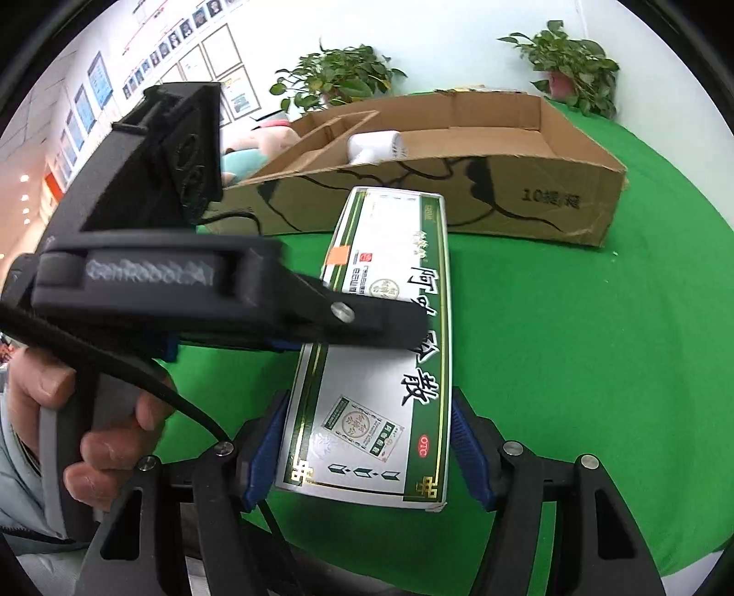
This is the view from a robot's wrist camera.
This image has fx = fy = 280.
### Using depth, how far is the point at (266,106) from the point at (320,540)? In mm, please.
It comes to 1911 millimeters.

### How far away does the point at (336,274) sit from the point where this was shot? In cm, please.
Its depth is about 13.8 centimeters.

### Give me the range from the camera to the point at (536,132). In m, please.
About 0.383 meters.

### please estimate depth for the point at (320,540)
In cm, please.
Depth: 11.5 centimeters.

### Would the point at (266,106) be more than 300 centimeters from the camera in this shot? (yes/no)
No.

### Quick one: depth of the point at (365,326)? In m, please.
That's 0.096 meters.

